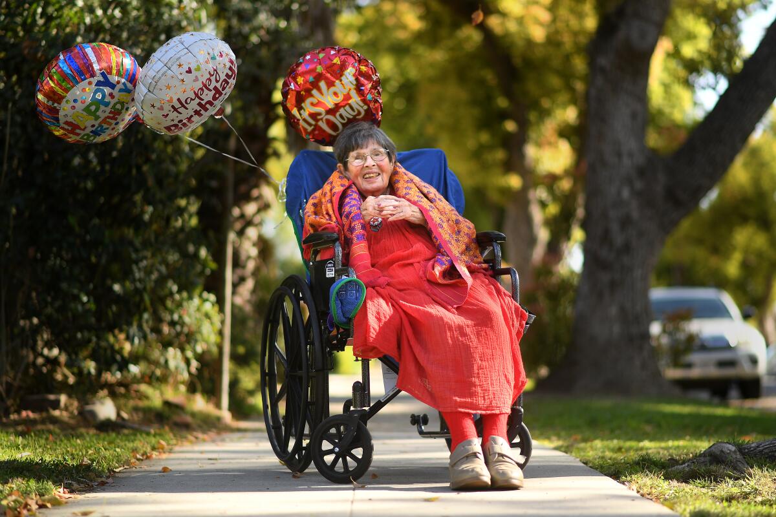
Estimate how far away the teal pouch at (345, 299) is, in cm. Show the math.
Edges: (347, 276), (347, 328)
Physical size ≈ 22.7 cm
Size in pixels = 328 - 276 = 52 px
Focal length ≈ 1930 px
Depth = focal length · physical size / size in pixels = 1930 · 22.7 / 52 = 842.5 cm
